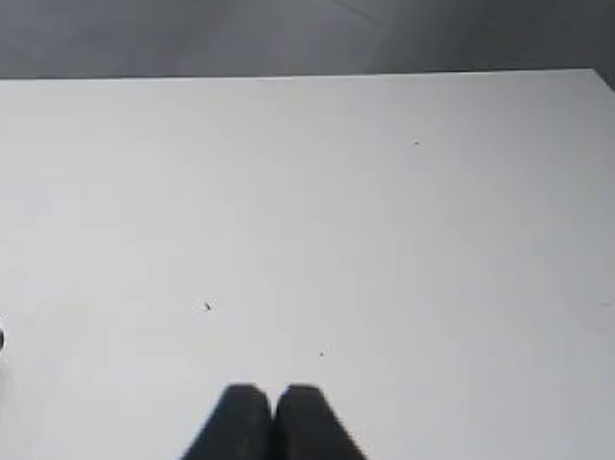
Q: is the point at x=16, y=356 further away than 20 cm from cam
A: Yes.
Q: Is the point at x=534, y=251 or is the point at x=552, y=122 the farther one from the camera?
A: point at x=552, y=122
Q: Give the depth of the point at x=591, y=191 relative to the camera. Use centimetres.
A: 54.2
Q: How far off is the point at x=400, y=222 from whoever took this picture? Use centimetres.
A: 50.3
